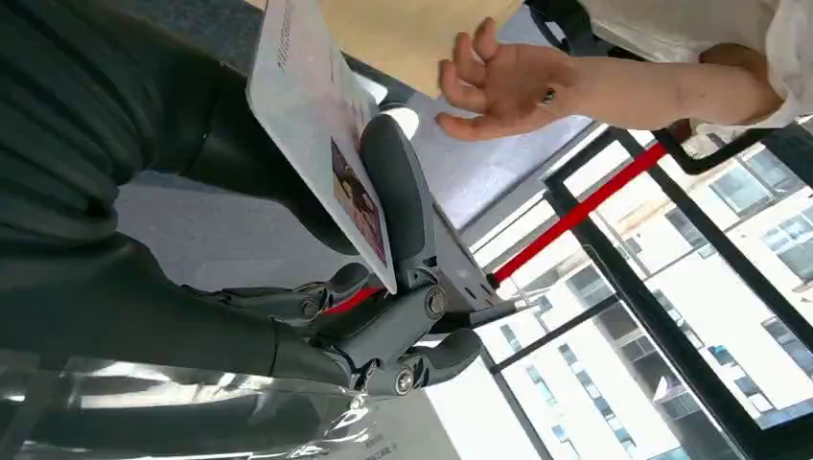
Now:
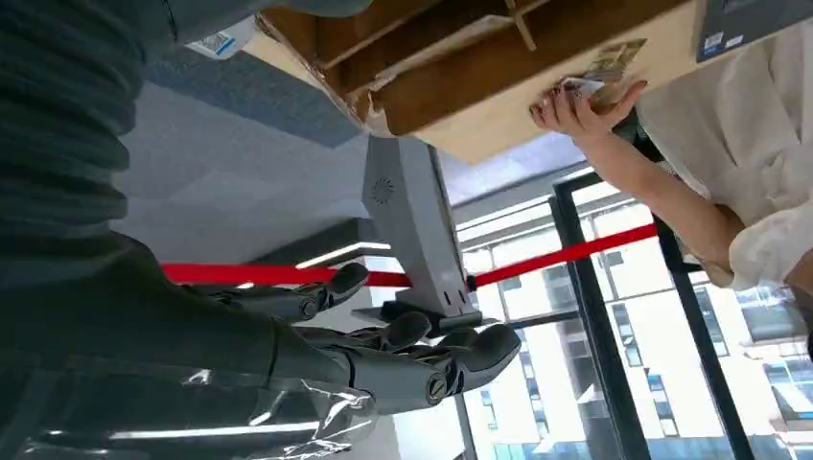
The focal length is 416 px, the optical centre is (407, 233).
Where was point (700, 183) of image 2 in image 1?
[679, 48]
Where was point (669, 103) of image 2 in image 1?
out of view
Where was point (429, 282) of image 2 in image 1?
[447, 279]
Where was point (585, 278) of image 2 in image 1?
[609, 258]
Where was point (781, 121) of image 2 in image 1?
out of view
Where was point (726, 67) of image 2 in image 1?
out of view
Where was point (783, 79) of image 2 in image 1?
out of view
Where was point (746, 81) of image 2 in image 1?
out of view
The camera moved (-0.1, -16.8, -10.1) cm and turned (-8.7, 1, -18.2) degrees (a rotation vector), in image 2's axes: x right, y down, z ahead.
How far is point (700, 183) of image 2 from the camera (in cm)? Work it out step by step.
Same point in image 1: (679, 48)
Lens distortion: small
With the camera's turn undone = (679, 48) rotated by (8.7, -1, 18.2) degrees = (743, 73)
Disparity in y = 73 − 183 = -110 px
Pixels from centre = 73 − 233 = -160 px
Depth = (focal length × move down − pixels from centre × move ahead) ÷ disparity = (416 × (-16.8) − (-160) × (-10.1)) ÷ (-110) = (-6988.8 − 1616) ÷ (-110) = -8604.8 ÷ (-110) = 78.2 cm
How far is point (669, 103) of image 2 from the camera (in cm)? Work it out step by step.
Same point in image 1: out of view, so can't triangulate
Depth ≈ 78.4 cm
